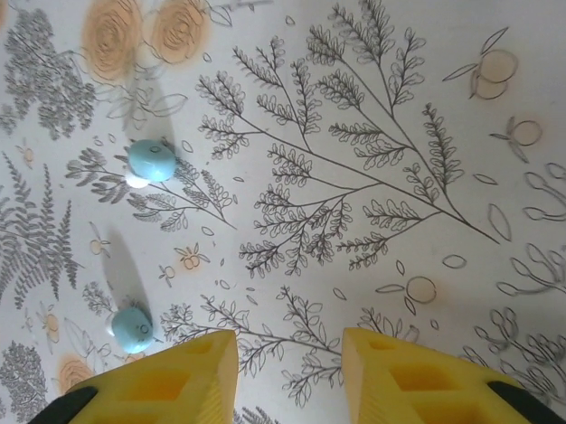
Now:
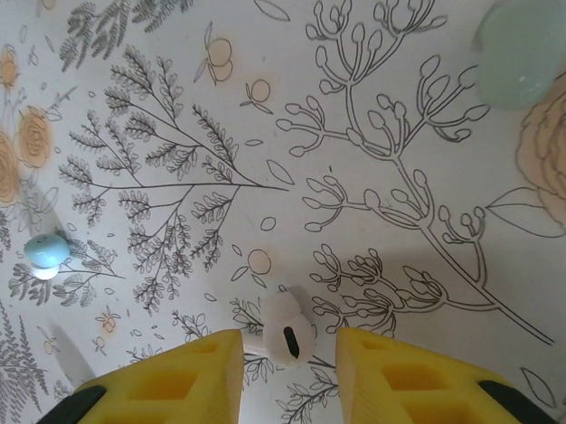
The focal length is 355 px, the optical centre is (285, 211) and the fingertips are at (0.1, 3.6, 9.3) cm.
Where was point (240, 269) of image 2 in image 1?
[394, 286]
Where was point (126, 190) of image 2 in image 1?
[285, 145]
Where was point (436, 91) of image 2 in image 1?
out of view
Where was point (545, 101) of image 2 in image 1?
out of view
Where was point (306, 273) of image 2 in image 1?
[472, 324]
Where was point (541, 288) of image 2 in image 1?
out of view
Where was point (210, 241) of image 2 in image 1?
[370, 245]
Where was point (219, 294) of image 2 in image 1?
[352, 296]
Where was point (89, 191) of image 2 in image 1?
[232, 122]
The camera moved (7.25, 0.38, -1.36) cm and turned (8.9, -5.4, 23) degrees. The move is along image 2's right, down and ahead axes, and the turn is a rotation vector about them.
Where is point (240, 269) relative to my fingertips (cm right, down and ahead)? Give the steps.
Same point in image 1: (394, 286)
Lens distortion: small
With the camera's turn undone = (394, 286) rotated by (-8.9, 5.4, -23) degrees = (470, 288)
Disparity in x = 470 - 240 = 230 px
Pixels from centre = 470 - 285 = 185 px
Depth = (focal length * move right - pixels from centre * move ahead) / disparity = (355 * 7.25 - 185 * (-1.36)) / 230 = (2573.75 - (-251.6)) / 230 = 2825.35 / 230 = 12.3 cm
Right of the camera = (x - centre x) * depth / focal length = (240 - 285) * 12.3 / 355 = -1.6 cm
Down from the camera = (y - centre y) * depth / focal length = (269 - 211) * 12.3 / 355 = 2.0 cm
From the fingertips = (right, down, depth) - fingertips = (-1.6, 2.0, 12.3) - (0.1, 3.6, 9.3) = (-1.7, -1.6, 3.0) cm
Between the fingers? no
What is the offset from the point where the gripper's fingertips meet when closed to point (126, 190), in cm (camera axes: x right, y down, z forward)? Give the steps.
Same point in image 1: (285, 145)
Lens distortion: small
With the camera's turn undone = (285, 145) rotated by (-8.9, 5.4, -23) degrees = (303, 198)
Disparity in x = 303 - 126 = 177 px
Pixels from centre = 303 - 285 = 18 px
Depth = (focal length * move right - pixels from centre * move ahead) / disparity = (355 * 7.25 - 18 * (-1.36)) / 177 = (2573.75 - (-24.48)) / 177 = 2598.23 / 177 = 14.7 cm
Right of the camera = (x - centre x) * depth / focal length = (126 - 285) * 14.7 / 355 = -6.6 cm
Down from the camera = (y - centre y) * depth / focal length = (190 - 211) * 14.7 / 355 = -0.9 cm
From the fingertips = (right, down, depth) - fingertips = (-6.6, -0.9, 14.7) - (0.1, 3.6, 9.3) = (-6.7, -4.5, 5.4) cm
Between the fingers? no
